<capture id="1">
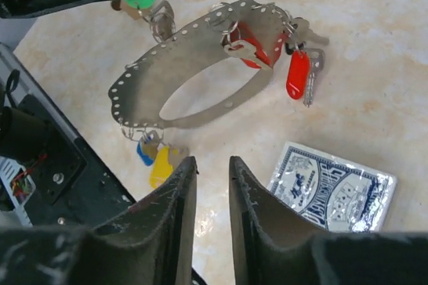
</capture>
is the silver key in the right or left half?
Right
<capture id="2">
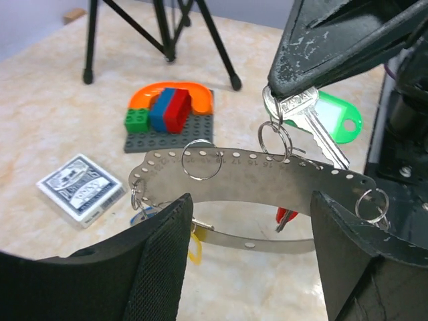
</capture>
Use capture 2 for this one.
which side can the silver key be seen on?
Right
